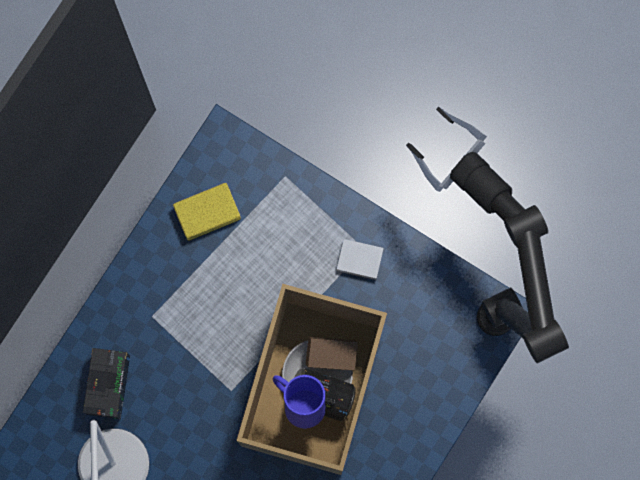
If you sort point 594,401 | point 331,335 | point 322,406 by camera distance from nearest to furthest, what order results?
point 322,406
point 331,335
point 594,401

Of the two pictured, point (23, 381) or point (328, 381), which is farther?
point (23, 381)

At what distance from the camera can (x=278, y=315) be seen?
12.136 ft

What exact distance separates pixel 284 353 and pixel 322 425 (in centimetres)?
15.8

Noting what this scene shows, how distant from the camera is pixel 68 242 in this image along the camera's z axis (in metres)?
4.530

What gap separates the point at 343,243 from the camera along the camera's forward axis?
388.5 centimetres

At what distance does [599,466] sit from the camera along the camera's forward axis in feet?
14.610

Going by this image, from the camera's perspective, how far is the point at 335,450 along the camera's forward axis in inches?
151.42

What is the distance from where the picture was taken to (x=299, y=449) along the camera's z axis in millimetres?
3846

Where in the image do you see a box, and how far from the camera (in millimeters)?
(331, 353), 3797 millimeters

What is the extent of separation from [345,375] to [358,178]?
0.808 m

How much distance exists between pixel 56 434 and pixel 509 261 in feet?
3.925

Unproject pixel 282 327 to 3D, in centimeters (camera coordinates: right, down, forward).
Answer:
(-7.3, 17.0, 388.2)

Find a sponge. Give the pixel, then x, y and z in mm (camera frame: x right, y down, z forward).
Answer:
[207,211], at (-218, -55, 3879)

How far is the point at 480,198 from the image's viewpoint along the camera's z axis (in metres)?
3.512

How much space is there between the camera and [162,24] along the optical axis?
181.32 inches

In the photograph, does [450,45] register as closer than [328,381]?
No

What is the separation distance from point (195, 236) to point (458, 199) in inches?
33.99

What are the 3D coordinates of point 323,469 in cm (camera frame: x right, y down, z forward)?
(0.7, 43.9, 381.9)
